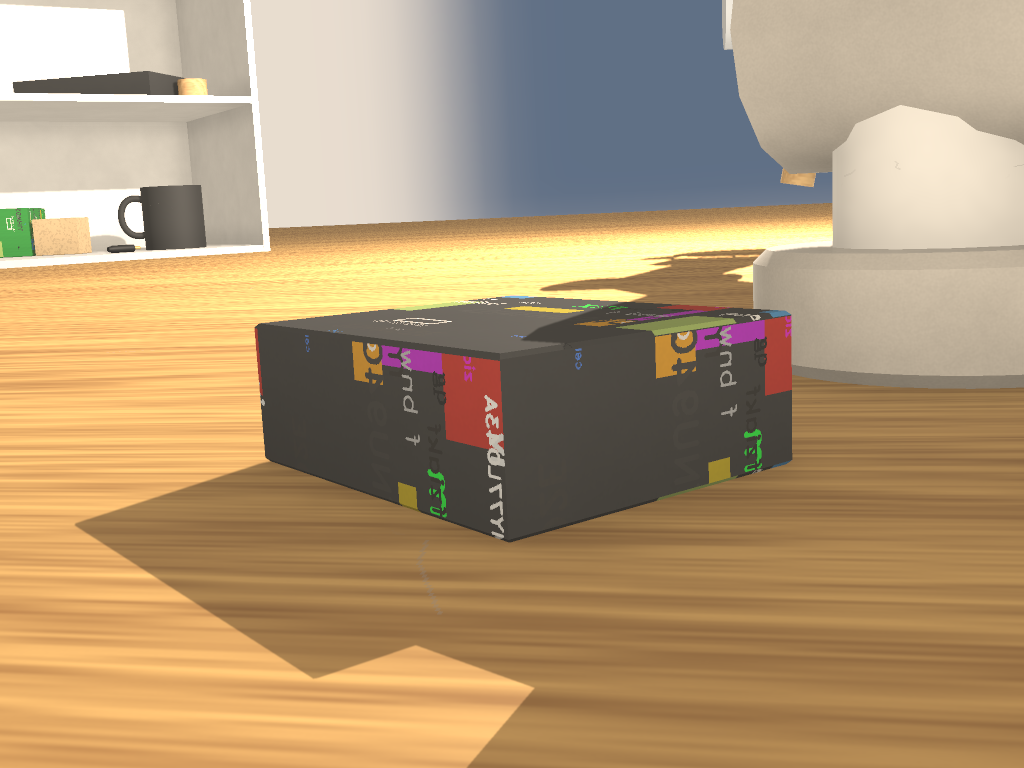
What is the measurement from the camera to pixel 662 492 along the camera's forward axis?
0.624 feet

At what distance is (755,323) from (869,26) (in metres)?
0.131

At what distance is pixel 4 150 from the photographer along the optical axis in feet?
5.740

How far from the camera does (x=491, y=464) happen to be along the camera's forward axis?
17.1 centimetres

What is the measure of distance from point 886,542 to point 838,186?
183 mm

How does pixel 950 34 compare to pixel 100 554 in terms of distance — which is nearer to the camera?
pixel 100 554

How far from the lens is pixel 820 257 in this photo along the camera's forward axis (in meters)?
0.299

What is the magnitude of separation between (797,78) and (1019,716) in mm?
235

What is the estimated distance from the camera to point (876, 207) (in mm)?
306

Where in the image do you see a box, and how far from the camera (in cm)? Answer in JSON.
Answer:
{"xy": [528, 404], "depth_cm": 17.0}

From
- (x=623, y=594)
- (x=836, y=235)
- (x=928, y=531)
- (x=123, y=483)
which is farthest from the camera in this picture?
(x=836, y=235)

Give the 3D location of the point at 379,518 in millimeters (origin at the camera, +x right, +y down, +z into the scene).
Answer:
(-23, 23, 188)

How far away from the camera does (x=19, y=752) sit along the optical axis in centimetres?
11.0

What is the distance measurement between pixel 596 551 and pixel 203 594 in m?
0.057

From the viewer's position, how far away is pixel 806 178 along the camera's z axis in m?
0.990

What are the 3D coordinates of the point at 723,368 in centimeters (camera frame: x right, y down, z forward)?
(3.8, -0.3, 19.7)

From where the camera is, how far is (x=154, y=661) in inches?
5.18

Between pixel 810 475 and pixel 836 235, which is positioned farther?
pixel 836 235
